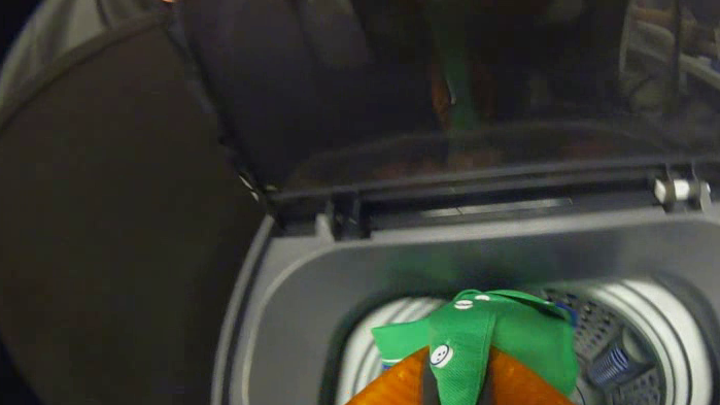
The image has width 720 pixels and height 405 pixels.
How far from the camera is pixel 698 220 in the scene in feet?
0.38

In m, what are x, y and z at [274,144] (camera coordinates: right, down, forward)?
(-0.079, -0.059, 0.296)

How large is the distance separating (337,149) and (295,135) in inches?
1.60

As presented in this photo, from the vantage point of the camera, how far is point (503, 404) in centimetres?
8.1

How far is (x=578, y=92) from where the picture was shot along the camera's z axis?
0.629 feet

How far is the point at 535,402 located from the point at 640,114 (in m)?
0.24

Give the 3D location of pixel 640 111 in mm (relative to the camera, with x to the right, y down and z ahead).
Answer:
(203, -85, 181)

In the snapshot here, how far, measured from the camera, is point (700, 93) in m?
0.15

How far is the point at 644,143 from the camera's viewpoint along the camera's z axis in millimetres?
193

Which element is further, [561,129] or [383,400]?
[561,129]

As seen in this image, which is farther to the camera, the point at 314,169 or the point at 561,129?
the point at 314,169

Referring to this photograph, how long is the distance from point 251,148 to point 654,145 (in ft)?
1.16

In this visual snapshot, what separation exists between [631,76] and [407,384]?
0.26 metres

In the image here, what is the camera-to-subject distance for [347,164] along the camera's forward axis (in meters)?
0.29

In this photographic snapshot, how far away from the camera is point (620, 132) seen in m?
0.20

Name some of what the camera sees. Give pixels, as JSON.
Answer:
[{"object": "grey top-loading washing machine", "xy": [304, 297]}, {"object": "green garment", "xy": [500, 333]}]

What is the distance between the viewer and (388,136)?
0.856ft
